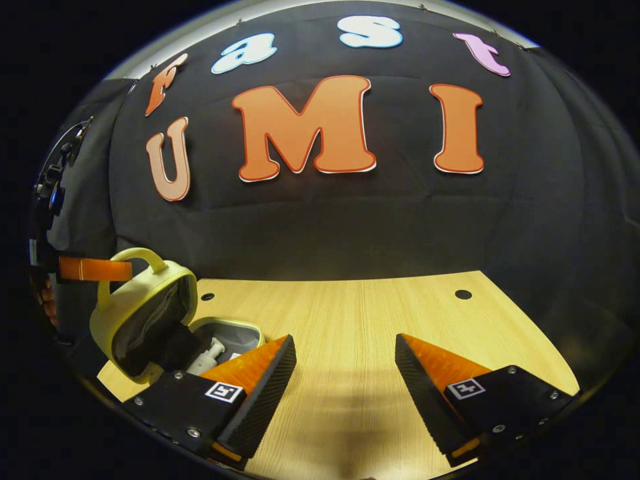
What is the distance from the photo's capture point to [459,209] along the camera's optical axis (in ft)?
1.62

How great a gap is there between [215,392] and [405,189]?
1.795ft

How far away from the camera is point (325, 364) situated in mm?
350

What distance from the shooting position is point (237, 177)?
0.53m

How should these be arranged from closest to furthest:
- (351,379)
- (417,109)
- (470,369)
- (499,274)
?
1. (470,369)
2. (351,379)
3. (417,109)
4. (499,274)

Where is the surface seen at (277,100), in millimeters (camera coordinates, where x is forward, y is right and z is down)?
(420, -115, -393)

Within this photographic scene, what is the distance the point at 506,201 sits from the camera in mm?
449

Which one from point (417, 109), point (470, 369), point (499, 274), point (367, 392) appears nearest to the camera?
point (470, 369)

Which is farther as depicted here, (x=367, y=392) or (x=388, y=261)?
(x=388, y=261)

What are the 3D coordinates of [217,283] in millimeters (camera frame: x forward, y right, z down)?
(717, -382, 177)

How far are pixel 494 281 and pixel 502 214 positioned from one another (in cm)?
30.5

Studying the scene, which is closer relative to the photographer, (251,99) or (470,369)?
(470,369)

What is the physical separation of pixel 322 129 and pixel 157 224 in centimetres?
67.5

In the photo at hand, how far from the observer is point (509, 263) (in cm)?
54.1

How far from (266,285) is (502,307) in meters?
0.73

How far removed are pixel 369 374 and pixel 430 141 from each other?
1.949ft

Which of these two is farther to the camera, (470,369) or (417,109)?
(417,109)

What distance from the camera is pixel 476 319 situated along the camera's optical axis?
384 mm

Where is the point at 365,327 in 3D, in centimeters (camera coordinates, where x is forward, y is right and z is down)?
(44.6, 10.1, 22.8)

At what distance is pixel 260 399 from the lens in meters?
0.07

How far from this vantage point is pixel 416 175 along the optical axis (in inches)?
18.55

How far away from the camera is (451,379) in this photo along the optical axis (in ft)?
0.23

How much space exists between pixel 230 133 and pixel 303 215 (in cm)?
33.3
